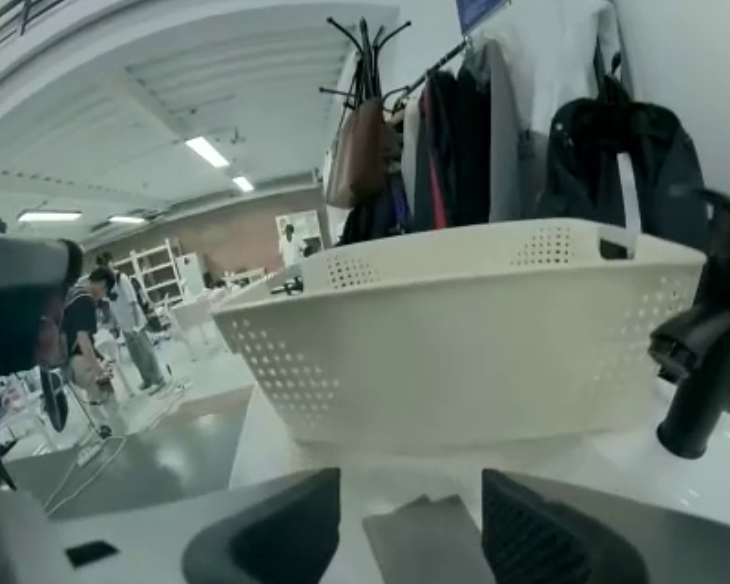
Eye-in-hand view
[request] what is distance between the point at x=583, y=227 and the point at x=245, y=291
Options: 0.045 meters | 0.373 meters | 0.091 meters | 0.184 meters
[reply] 0.373 meters
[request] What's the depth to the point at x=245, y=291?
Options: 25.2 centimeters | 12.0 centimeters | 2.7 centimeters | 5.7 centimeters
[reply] 25.2 centimeters
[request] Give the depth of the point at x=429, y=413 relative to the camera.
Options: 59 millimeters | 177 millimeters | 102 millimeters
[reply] 177 millimeters
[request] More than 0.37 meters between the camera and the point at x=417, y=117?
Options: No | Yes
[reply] Yes
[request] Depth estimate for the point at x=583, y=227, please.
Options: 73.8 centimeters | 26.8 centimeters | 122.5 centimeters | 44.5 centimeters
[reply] 26.8 centimeters
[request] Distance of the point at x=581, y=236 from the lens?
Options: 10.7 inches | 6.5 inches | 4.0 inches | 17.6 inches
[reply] 10.7 inches
